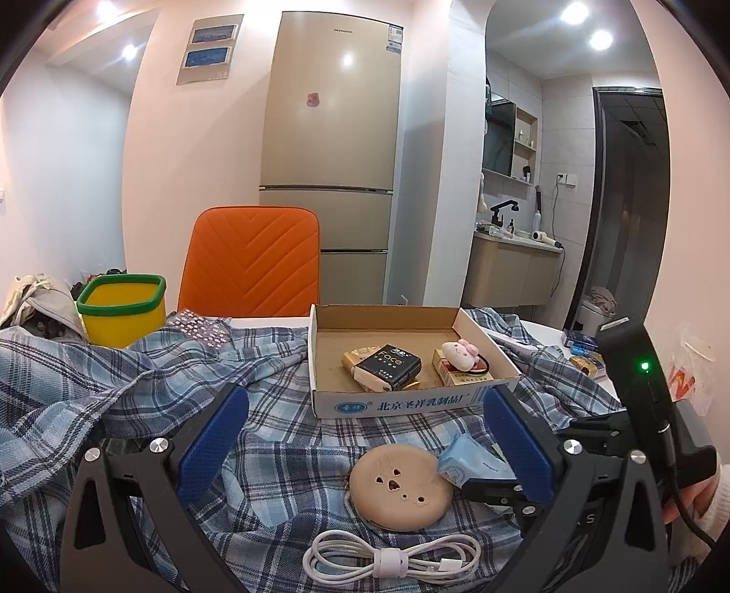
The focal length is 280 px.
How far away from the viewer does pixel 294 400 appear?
11.34 inches

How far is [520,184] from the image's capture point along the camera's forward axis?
175.0cm

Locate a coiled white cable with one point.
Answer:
(392, 556)

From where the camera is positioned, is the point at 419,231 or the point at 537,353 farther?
the point at 419,231

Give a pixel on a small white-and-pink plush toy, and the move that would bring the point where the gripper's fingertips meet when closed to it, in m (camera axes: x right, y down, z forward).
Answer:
[461,352], offset (0.114, 0.022, 0.181)

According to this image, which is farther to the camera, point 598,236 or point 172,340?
point 598,236

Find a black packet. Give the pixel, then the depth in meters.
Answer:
(388, 363), 0.292 meters

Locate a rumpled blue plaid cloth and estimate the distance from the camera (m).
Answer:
(283, 410), 0.270 m

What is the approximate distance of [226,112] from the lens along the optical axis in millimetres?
1120

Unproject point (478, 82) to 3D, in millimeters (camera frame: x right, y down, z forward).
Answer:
(584, -1123, 997)

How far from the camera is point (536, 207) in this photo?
185.0 centimetres

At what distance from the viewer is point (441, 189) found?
3.882 ft

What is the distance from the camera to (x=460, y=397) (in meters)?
0.280

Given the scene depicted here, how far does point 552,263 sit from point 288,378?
1.863 metres

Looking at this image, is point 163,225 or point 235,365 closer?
point 235,365

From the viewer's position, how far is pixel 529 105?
1.516 meters

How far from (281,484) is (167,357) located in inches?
8.01

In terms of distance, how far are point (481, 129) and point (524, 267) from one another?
0.834 metres

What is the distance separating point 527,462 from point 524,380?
0.322 meters

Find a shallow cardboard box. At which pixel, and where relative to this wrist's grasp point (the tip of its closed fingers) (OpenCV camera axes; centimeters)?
[401,403], offset (3.8, 6.5, 13.7)

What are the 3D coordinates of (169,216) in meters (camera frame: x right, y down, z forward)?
(-1.093, -0.496, 1.247)

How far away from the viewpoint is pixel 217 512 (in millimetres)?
146
